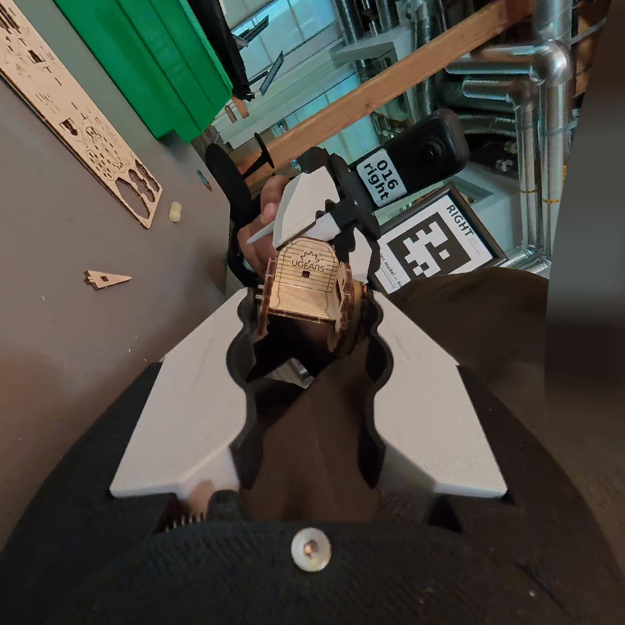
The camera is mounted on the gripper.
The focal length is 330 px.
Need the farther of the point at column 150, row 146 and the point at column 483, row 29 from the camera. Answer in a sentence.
From the camera's viewpoint, the farther of the point at column 150, row 146 and the point at column 483, row 29 is the point at column 483, row 29.

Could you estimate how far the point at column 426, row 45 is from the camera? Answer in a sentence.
The distance between the lens and the point at column 426, row 45 is 246cm.

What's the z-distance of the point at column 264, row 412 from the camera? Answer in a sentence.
The z-distance from the camera to the point at column 264, row 412 is 28cm.

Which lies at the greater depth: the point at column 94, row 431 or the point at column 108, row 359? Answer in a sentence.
Between the point at column 94, row 431 and the point at column 108, row 359, the greater distance from the camera belongs to the point at column 108, row 359.

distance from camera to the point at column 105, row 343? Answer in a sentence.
The picture puts the point at column 105, row 343 at a depth of 16cm.

